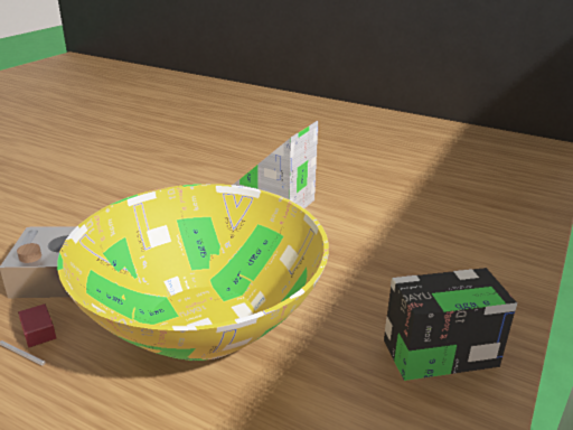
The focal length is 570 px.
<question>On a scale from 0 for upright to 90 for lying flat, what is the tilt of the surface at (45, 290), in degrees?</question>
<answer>0</answer>
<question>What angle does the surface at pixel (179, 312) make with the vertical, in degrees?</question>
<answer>90</answer>
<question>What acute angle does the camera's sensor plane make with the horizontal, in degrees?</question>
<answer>61</answer>
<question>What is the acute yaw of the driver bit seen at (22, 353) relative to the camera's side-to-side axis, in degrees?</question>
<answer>28</answer>
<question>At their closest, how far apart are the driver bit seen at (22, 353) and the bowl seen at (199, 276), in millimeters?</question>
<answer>72</answer>
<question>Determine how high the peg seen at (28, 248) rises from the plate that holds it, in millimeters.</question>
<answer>11</answer>
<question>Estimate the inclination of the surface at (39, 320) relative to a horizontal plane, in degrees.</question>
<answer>0</answer>
